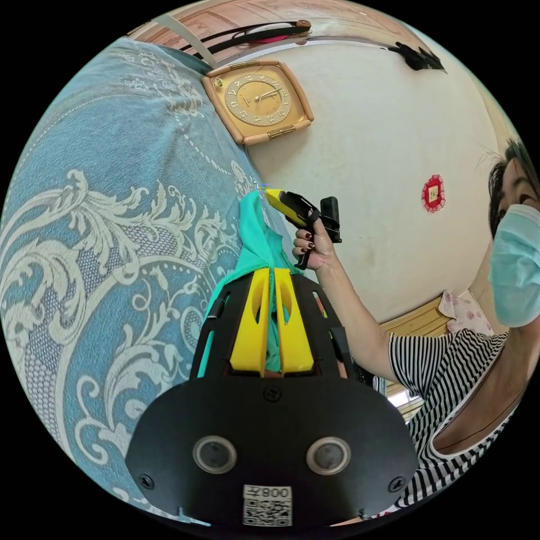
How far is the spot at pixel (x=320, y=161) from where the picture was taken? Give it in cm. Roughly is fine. Looks like 82 cm.
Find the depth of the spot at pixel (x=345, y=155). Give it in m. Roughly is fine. The spot at pixel (x=345, y=155) sits about 0.78 m away.
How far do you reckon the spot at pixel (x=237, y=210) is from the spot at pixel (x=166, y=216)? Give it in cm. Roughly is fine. Just about 25 cm.
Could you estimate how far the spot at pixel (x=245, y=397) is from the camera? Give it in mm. Somewhere near 46 mm.
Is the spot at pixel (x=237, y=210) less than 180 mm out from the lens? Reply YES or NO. NO
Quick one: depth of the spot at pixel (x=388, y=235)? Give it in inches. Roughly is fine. Roughly 45 in.
